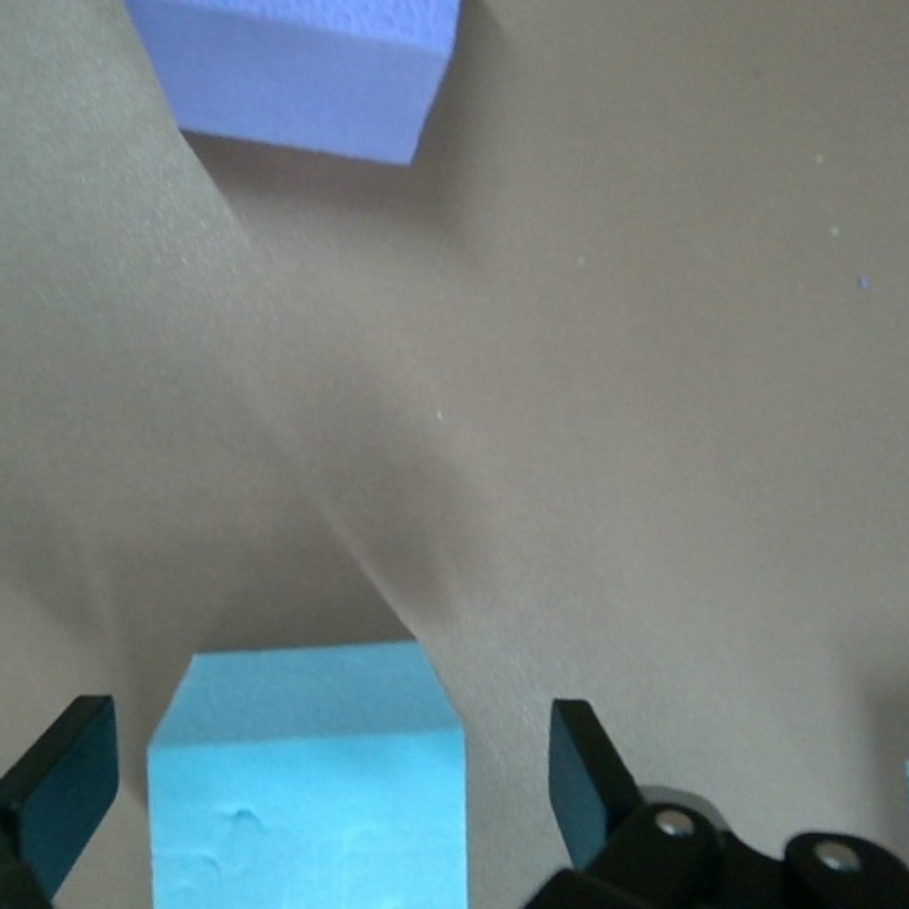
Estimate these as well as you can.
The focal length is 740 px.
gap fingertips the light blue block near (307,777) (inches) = 1
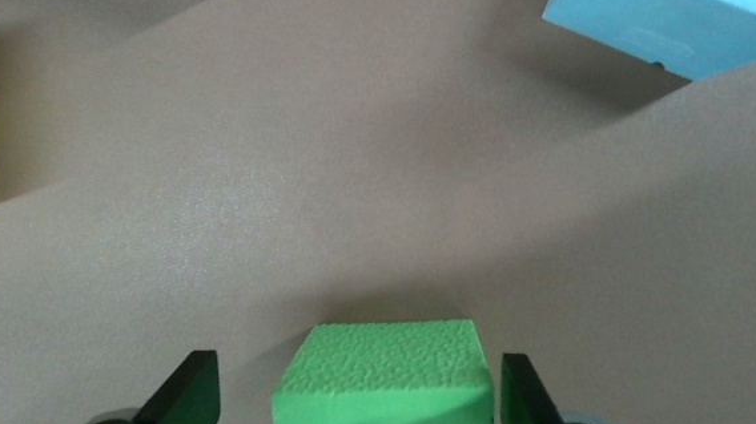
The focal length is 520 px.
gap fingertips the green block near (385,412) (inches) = 1
